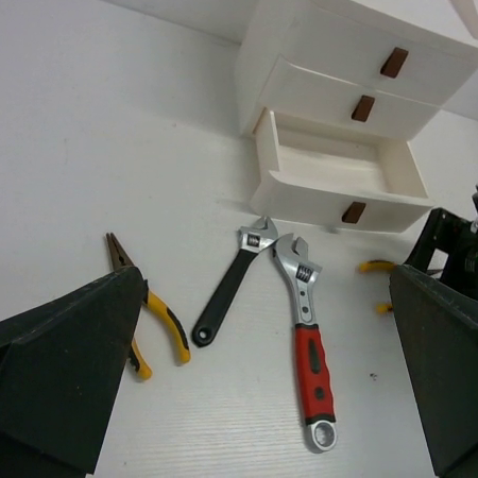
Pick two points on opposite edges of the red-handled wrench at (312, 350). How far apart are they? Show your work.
True size ~ 24.7 cm
Endpoints: (292, 234), (330, 449)
Size in the image = sqrt((330 - 292)**2 + (449 - 234)**2) = 218 px
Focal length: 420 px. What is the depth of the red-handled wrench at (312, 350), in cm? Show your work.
Distance from the camera = focal length * true size / size in the image = 420 * 24.7 / 218 = 47.6 cm
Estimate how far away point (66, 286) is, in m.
0.404
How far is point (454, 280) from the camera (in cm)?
47.7
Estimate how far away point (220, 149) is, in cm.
58.1
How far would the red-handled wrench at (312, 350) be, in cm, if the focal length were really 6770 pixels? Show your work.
Distance from the camera = focal length * true size / size in the image = 6770 * 24.7 / 218 = 767.1 cm
